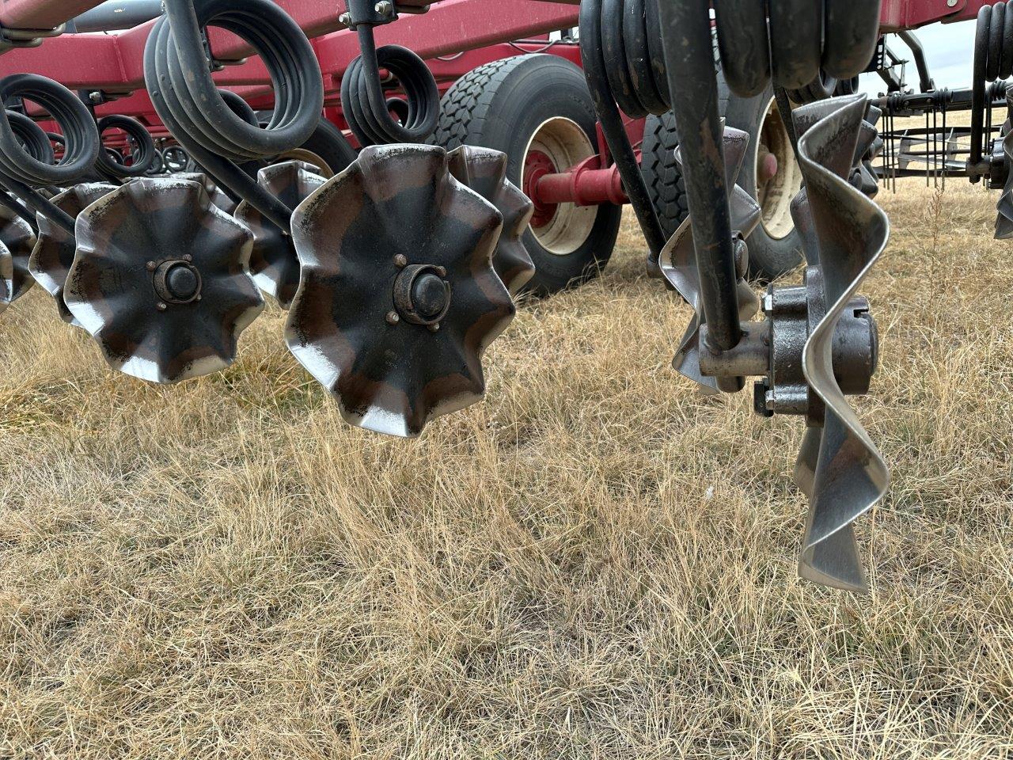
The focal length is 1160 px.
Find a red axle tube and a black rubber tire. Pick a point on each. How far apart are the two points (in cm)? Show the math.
Red axle tube: at (581, 185), depth: about 459.9 cm
Black rubber tire: at (510, 131), depth: about 441.4 cm
Offset across the image: about 32.9 cm
Depth offset = 459.9 - 441.4 = 18.5 cm
Total distance = sqrt(offset across the image^2 + depth offset^2) = sqrt(32.9^2 + 18.5^2) = 37.7 cm
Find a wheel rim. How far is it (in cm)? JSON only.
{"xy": [776, 176], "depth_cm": 486.3}
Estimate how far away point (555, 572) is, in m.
2.997
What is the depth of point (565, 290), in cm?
492.9
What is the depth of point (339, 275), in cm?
253.8
